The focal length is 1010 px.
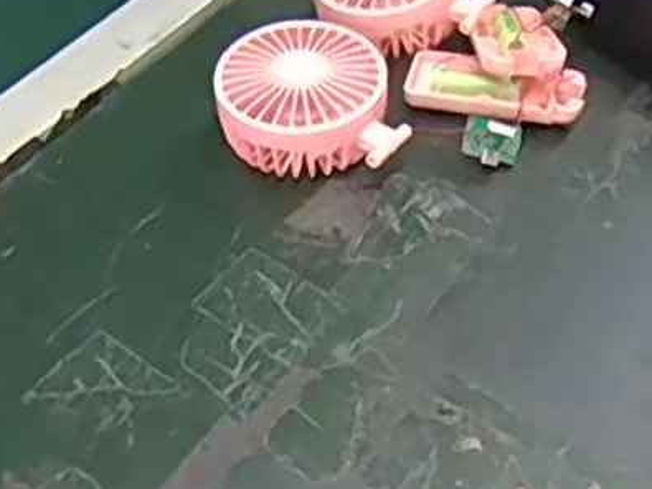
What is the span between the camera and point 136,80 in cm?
57.9

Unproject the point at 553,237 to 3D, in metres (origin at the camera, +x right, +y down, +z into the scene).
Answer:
(0.113, -0.004, 0.497)

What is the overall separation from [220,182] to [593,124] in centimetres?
20.4

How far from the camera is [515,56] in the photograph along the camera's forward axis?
0.537 m

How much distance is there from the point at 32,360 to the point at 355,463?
15.6cm

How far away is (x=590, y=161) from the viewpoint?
0.532 m

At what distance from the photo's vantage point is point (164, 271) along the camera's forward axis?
0.490 m

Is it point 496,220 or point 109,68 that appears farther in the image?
point 109,68

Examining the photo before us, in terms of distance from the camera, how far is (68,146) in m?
0.546

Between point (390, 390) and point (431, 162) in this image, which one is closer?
point (390, 390)

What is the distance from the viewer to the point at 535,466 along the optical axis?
0.415 metres

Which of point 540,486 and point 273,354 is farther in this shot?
point 273,354

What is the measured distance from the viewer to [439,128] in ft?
1.768

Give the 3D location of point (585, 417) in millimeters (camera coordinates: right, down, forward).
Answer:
(112, 74, 429)

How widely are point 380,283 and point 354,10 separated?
6.42 inches

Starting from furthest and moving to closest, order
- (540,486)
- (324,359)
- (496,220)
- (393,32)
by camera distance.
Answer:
1. (393,32)
2. (496,220)
3. (324,359)
4. (540,486)

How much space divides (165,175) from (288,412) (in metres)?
0.163

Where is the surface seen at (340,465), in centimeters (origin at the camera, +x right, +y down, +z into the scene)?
(0.6, 9.2, 41.7)

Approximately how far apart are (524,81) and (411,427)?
211 mm

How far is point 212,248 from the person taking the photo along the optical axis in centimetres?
50.0

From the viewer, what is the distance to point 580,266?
0.485 m

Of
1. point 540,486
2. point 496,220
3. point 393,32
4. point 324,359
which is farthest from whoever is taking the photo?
point 393,32

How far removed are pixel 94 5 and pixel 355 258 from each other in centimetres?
42.9
